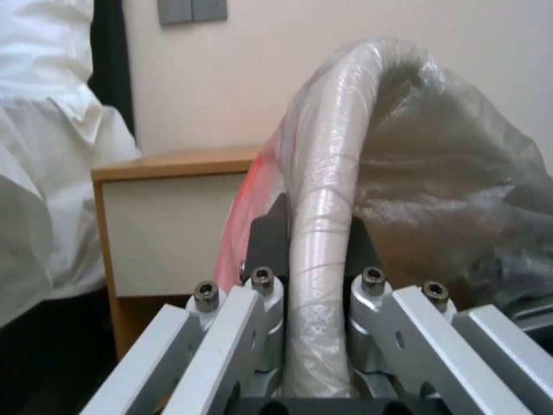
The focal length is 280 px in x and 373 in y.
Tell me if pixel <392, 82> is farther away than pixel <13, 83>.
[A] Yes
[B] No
B
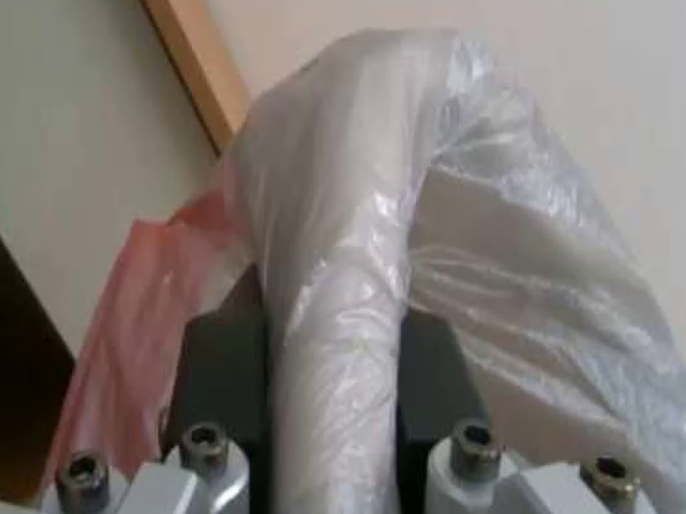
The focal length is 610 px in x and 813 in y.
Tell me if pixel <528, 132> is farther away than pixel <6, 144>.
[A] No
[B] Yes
A
